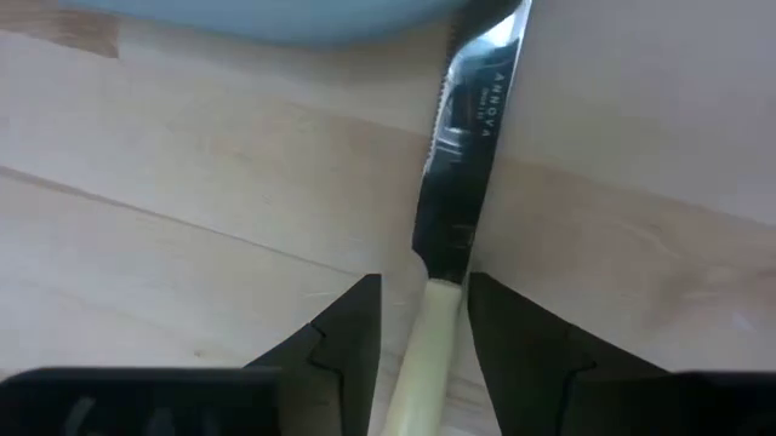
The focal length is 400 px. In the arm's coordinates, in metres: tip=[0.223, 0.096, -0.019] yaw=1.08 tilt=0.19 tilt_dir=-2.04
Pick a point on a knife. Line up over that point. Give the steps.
Knife: at (467, 133)
Where the gripper would land: (428, 286)
Error right in the picture ~ 0.008 m
Error up in the picture ~ 0.043 m
Picture right, in the arm's axes = (cos(yaw), sin(yaw)) = (cos(1.08), sin(1.08)) = (0.471, 0.882)
Picture up, in the arm's axes = (-sin(yaw), cos(yaw)) = (-0.882, 0.471)
Move = error right * picture right + error up * picture up = 0.008 * (0.471, 0.882) + 0.043 * (-0.882, 0.471) = (-0.034, 0.027) m
New position = tip + move = (0.223, 0.096) + (-0.034, 0.027) = (0.189, 0.123) m
Distance to move = sqrt((-0.034)**2 + 0.027**2) = 0.043 m
Lined up already (within 0.02 m)? 0.043 >= 0.02, so no
